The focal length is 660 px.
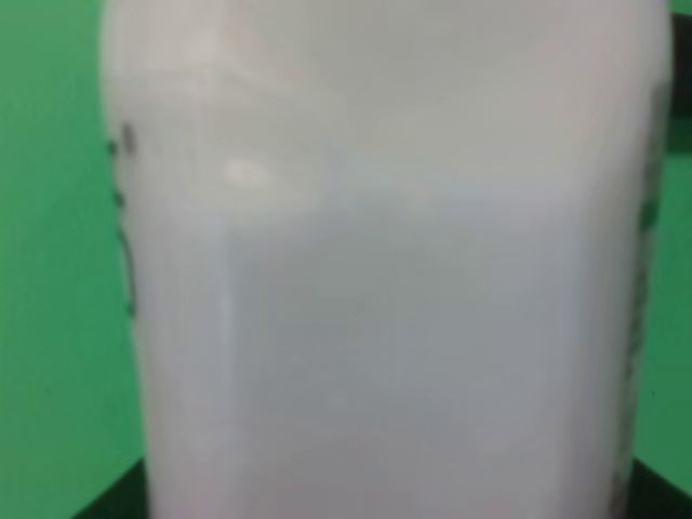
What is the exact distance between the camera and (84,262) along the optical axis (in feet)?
1.03

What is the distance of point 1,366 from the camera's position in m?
0.30

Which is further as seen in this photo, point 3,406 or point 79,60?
point 79,60

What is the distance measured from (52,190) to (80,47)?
0.08m

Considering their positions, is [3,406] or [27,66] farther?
[27,66]

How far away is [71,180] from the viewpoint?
0.33 metres

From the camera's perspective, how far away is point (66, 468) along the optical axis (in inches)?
11.04

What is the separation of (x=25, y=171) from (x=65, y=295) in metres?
0.07

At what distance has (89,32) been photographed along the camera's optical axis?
35.2cm

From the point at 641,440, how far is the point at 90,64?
322mm

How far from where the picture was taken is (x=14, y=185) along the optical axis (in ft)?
1.07

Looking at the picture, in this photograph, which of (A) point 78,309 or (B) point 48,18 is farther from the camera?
(B) point 48,18

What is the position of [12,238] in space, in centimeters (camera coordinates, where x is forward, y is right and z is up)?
(31.7, -16.0, 1.1)

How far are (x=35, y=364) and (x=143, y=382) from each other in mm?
55

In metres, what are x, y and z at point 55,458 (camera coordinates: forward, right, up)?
(0.282, -0.124, -0.084)

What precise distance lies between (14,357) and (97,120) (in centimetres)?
12.3

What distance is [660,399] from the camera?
11.38 inches

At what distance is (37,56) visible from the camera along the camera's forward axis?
349 mm

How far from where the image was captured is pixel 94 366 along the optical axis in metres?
0.30

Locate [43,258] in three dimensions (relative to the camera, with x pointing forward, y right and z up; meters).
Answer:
(0.313, -0.143, 0.001)

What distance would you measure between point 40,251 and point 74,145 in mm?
57
